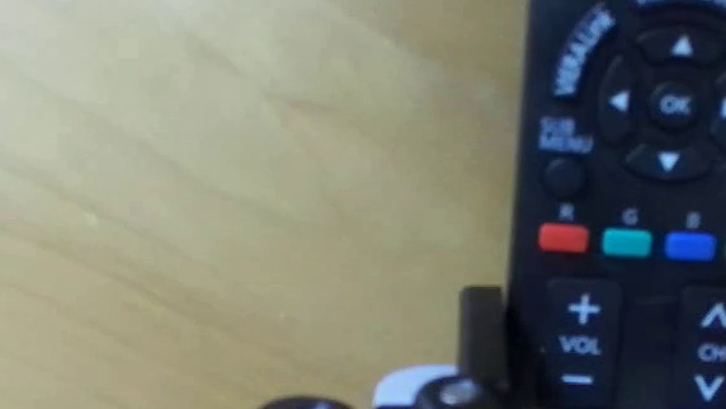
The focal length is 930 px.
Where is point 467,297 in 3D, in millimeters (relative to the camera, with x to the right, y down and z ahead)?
(18, 16, 156)

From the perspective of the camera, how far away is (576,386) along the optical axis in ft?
0.520

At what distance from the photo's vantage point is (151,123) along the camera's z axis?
200 mm

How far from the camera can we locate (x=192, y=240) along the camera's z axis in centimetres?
20.4

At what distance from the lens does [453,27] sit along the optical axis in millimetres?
189

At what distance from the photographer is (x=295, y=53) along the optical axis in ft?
0.637

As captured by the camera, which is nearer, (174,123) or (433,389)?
(433,389)

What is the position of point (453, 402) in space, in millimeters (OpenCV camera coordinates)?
(12, 26, 121)

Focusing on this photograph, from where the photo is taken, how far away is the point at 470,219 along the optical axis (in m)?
0.196

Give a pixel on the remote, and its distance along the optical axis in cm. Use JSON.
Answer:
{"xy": [673, 112], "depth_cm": 14.8}

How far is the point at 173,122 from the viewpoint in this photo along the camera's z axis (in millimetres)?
200

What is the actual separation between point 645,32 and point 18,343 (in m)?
0.149

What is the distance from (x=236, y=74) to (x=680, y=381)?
0.107 m

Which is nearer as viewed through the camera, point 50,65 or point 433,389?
point 433,389

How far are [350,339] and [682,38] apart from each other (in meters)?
0.097

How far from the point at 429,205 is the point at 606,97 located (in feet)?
0.185

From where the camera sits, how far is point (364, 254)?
0.658 feet

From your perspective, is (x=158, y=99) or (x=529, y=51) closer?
(x=529, y=51)
